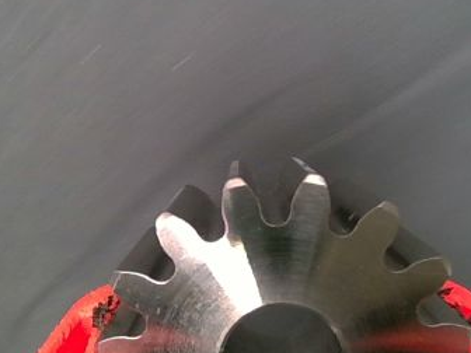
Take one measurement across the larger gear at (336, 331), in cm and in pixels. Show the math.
True size ~ 4.2 cm
Edge pixels: (143, 331), (470, 331)
Size in pixels = 470 - 143 = 327 px
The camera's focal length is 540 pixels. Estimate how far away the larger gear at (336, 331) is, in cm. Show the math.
Distance = focal length * true size / size in pixels = 540 * 4.2 / 327 = 6.9 cm
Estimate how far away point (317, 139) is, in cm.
14.8
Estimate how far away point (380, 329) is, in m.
0.069
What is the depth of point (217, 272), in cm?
6.9
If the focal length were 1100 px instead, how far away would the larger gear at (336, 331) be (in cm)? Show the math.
Distance = focal length * true size / size in pixels = 1100 * 4.2 / 327 = 14.1 cm
